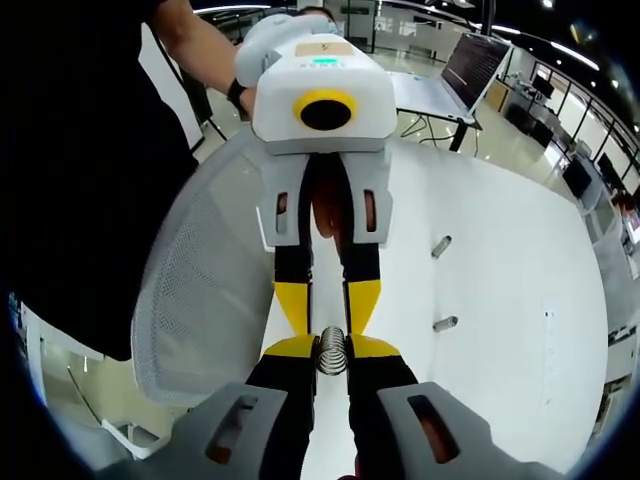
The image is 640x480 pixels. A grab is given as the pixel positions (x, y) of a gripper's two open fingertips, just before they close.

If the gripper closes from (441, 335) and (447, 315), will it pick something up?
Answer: Yes

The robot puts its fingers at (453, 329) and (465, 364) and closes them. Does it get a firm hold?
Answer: No

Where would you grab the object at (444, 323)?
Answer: [[440, 313], [447, 336]]

